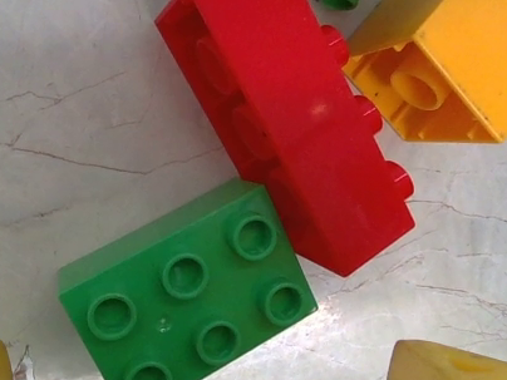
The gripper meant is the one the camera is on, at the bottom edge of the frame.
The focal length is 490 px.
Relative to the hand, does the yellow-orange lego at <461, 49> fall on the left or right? Right, no doubt.
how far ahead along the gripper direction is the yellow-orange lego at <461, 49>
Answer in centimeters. About 3.2 centimeters along the axis.
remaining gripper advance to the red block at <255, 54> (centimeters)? 2.1 centimeters forward.
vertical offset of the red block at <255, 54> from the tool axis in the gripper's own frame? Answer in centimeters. You'd move 5.4 centimeters up.
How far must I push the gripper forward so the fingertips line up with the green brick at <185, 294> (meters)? 0.010 meters forward.
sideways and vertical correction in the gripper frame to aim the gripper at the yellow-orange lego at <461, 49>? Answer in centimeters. Go 5.3 centimeters right and 5.3 centimeters up.
